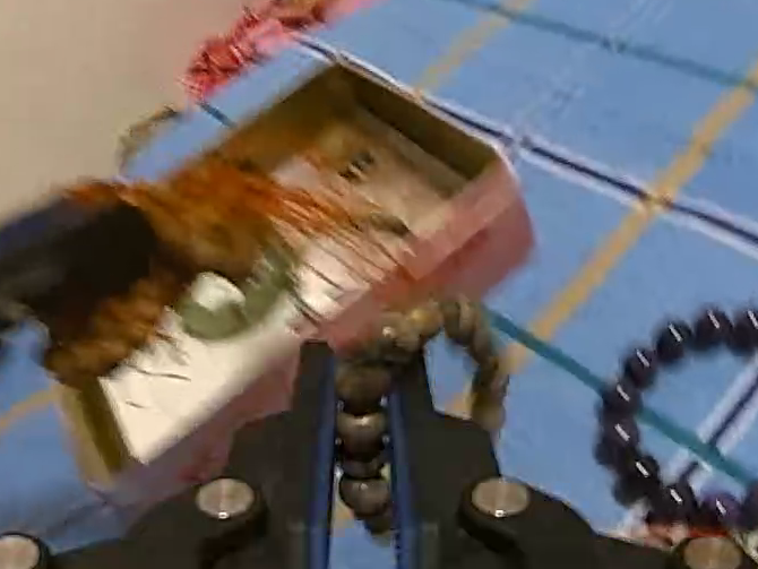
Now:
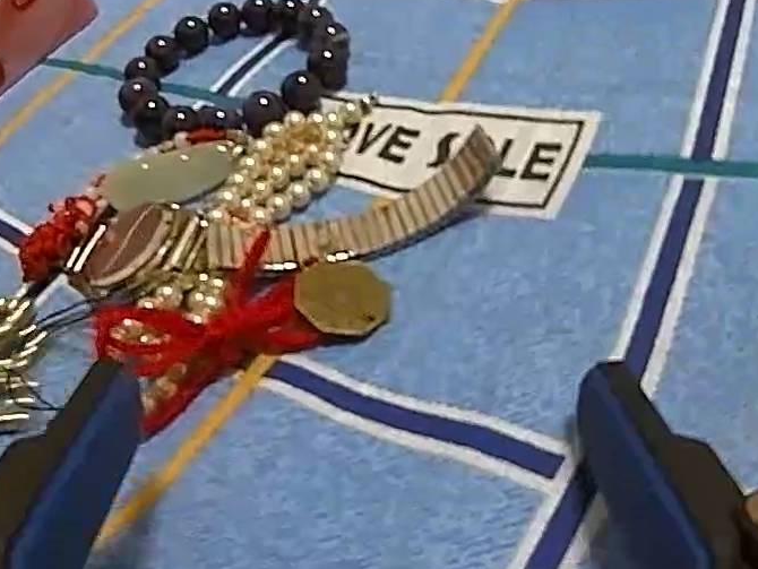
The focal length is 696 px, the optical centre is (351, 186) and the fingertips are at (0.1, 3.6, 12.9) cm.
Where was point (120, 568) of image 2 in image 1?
out of view
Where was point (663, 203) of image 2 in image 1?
out of view
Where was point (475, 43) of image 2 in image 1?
out of view
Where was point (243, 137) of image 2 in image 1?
[743, 538]
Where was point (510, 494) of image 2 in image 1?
out of view
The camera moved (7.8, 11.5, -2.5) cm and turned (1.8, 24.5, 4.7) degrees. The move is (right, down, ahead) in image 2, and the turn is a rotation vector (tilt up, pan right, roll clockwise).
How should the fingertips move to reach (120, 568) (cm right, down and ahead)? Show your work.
Match in image 1: out of view, so can't triangulate
Estimated depth ≈ 12.1 cm
Right of the camera ≈ -4.7 cm
Down from the camera ≈ 7.8 cm
Offset = (right, down, depth) - fingertips = (-4.7, 7.8, 12.1) - (0.1, 3.6, 12.9) = (-4.8, 4.2, -0.8) cm
Between the fingers? no
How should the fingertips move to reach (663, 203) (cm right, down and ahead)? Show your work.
Match in image 1: out of view, so can't triangulate
Estimated depth ≈ 15.0 cm
Right of the camera ≈ 7.3 cm
Down from the camera ≈ 0.4 cm
Offset = (right, down, depth) - fingertips = (7.3, 0.4, 15.0) - (0.1, 3.6, 12.9) = (7.2, -3.2, 2.1) cm
Between the fingers? no
